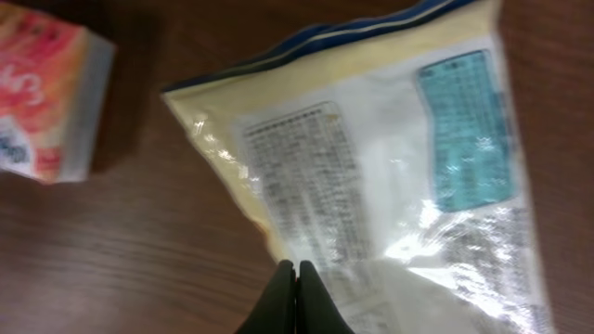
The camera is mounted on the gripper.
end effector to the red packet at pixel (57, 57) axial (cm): 6.8
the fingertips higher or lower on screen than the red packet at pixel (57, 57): lower
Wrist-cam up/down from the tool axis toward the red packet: up
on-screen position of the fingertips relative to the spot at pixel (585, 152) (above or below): below
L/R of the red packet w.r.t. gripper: left
